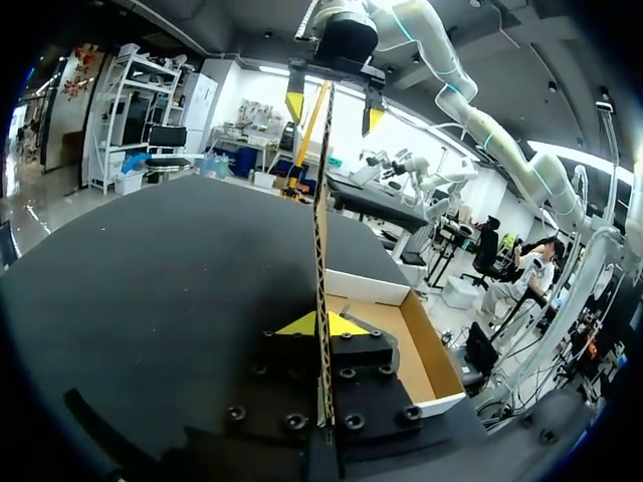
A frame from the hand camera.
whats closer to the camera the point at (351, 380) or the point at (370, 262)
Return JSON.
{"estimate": "point at (351, 380)"}

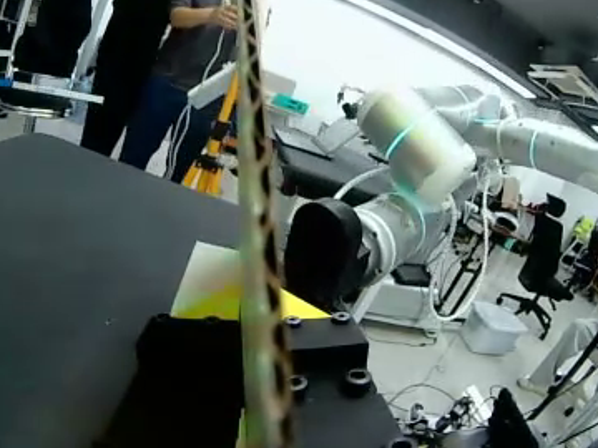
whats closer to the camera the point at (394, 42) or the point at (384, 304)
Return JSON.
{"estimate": "point at (384, 304)"}

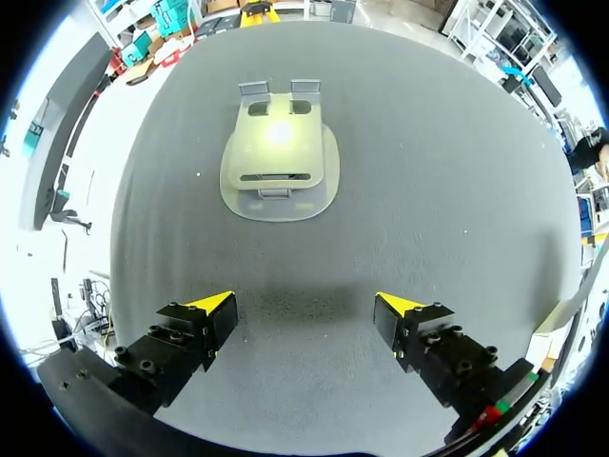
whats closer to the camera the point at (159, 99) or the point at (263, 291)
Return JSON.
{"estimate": "point at (263, 291)"}

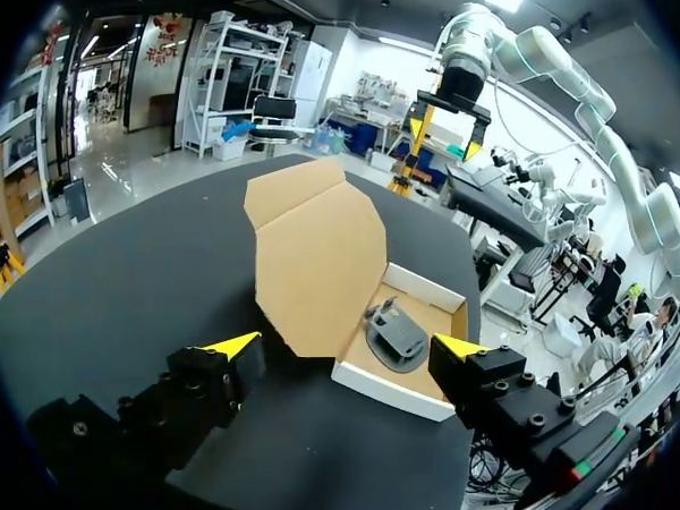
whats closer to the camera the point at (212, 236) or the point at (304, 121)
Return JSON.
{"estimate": "point at (212, 236)"}

